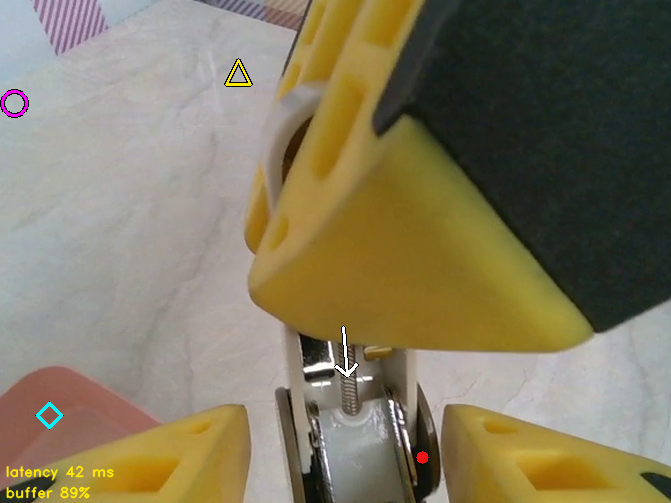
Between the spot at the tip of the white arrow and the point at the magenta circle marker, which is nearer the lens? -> The spot at the tip of the white arrow.
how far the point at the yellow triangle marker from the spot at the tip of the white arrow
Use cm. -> 53.4 centimeters.
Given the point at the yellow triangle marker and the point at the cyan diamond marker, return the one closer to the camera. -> The point at the cyan diamond marker.
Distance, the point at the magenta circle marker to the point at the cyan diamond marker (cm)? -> 36.9 centimeters.
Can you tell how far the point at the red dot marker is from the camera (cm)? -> 8.4 centimeters.
